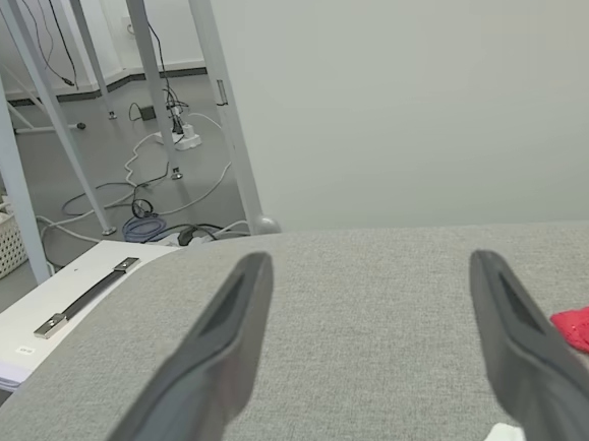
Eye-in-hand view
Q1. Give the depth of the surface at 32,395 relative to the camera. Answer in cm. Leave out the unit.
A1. 37.0

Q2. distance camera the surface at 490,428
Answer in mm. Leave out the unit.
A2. 243

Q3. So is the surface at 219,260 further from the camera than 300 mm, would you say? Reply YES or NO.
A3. YES

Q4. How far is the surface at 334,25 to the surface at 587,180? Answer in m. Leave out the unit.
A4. 0.383

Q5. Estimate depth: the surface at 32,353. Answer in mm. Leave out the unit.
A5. 722

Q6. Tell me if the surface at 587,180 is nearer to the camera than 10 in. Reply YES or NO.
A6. NO

